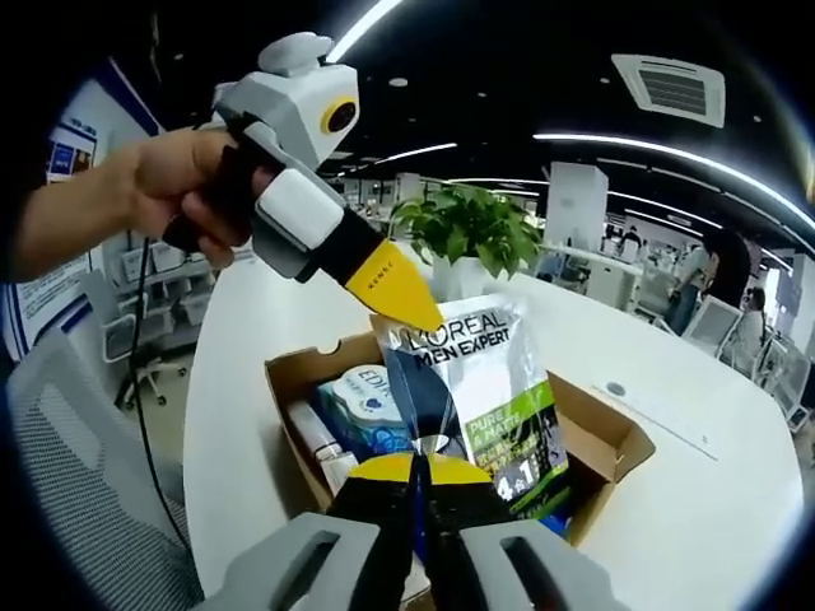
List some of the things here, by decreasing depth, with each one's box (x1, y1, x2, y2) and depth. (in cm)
1. green potted plant: [392, 185, 542, 300], 58.2 cm
2. white tube: [289, 401, 343, 462], 23.6 cm
3. blue tissue pack: [309, 365, 414, 462], 23.0 cm
4. cardboard box: [266, 334, 656, 545], 23.0 cm

